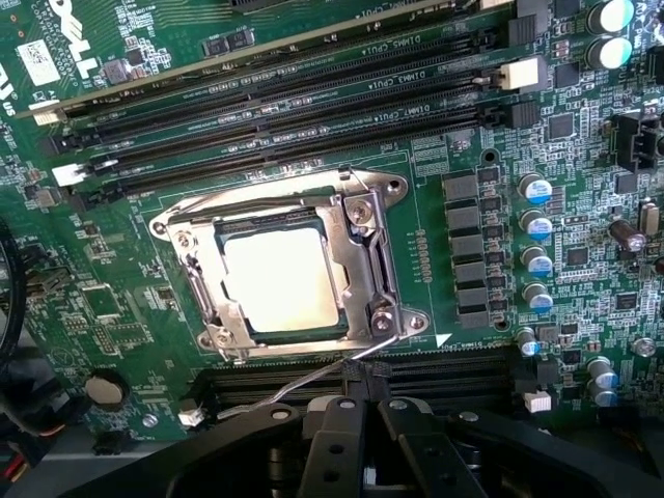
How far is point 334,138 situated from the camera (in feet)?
0.45

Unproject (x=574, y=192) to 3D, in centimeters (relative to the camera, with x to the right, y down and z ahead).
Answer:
(8.0, -2.0, 13.4)

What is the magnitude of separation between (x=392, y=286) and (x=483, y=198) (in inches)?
1.78

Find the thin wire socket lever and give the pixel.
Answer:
(311, 377)

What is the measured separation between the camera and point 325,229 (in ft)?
0.48

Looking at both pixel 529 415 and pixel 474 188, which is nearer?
pixel 474 188

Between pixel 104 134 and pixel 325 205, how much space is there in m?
0.08

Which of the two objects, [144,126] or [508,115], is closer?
[508,115]

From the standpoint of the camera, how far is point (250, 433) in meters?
0.09

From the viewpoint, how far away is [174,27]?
0.13 meters

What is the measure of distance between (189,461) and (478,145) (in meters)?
0.12

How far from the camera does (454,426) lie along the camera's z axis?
96mm

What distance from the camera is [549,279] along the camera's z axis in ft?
0.48

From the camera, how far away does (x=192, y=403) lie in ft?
0.59

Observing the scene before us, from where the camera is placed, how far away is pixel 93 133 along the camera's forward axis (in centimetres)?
14.4

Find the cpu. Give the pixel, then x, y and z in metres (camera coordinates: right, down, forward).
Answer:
[284,278], at (-0.018, 0.010, 0.156)

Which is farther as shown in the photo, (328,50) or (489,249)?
(489,249)

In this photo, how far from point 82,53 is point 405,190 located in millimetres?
121

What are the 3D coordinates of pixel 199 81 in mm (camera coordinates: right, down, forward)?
(-44, -57, 135)
